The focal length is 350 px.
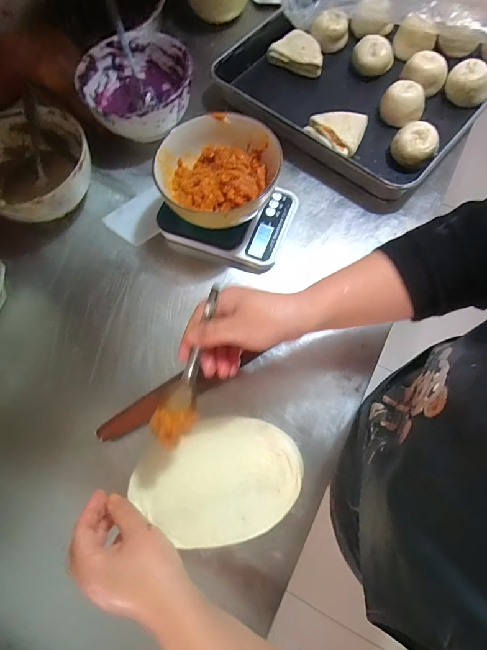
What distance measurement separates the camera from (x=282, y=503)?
15.89 inches

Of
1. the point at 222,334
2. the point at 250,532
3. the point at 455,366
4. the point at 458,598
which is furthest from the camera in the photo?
the point at 250,532

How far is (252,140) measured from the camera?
488 millimetres

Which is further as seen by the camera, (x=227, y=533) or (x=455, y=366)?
(x=227, y=533)

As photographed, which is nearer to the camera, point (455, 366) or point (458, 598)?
point (458, 598)

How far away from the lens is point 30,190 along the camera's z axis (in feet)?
1.797

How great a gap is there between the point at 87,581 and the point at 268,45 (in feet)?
2.644

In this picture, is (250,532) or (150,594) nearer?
(150,594)

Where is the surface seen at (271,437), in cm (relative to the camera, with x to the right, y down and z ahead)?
(3.3, 13.6, 42.3)

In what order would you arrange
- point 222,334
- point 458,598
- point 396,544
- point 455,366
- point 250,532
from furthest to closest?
point 250,532 > point 222,334 > point 455,366 > point 396,544 > point 458,598

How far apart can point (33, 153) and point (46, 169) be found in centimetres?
2.9

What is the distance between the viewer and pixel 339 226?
528 millimetres

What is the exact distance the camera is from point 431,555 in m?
0.194

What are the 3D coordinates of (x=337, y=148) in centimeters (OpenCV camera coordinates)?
(15.2, -28.4, 56.3)

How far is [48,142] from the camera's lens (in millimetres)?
557

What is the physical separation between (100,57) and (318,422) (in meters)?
0.674

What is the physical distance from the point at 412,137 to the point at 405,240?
0.316m

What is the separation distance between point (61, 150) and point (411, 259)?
55.6 cm

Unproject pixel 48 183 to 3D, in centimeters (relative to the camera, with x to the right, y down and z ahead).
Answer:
(-30.4, -22.1, 54.4)

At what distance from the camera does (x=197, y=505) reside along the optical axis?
41.2 centimetres

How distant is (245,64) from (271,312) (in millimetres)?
602

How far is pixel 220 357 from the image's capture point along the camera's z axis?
33.4 cm

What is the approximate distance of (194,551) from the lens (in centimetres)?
40.3
